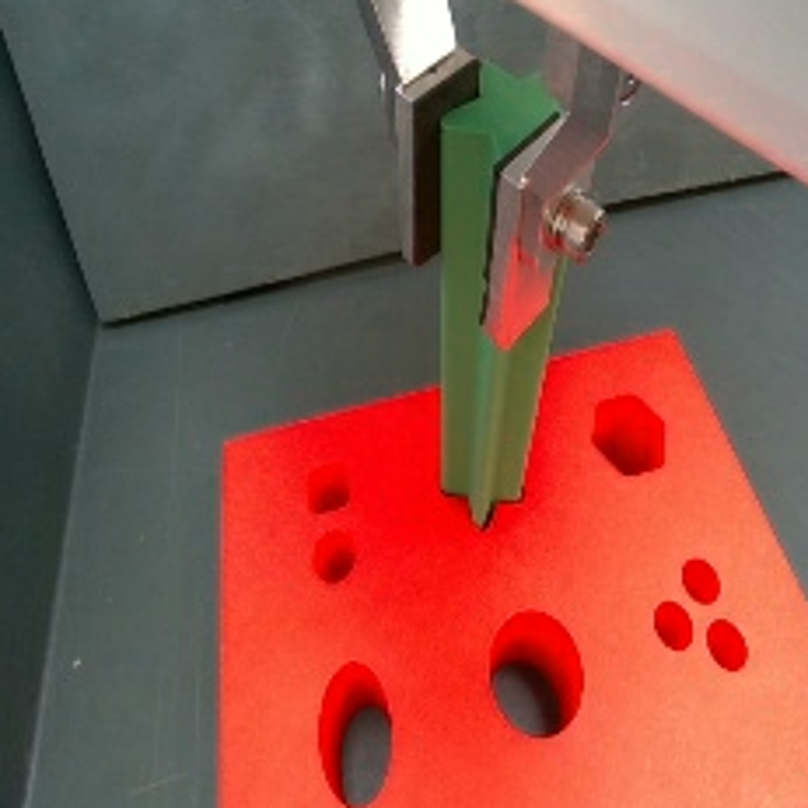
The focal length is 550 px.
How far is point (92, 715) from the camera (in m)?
0.25
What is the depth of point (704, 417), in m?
0.26
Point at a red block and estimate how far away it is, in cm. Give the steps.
Position in the image: (638, 568)
Edges: (225, 578), (792, 578)
Apparent size = 792 - 225 = 567 px
Actual size ≈ 23.1 cm
Depth = focal length × actual size / apparent size = 550 × 23.1 / 567 = 22.4 cm
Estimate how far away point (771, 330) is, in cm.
34.5
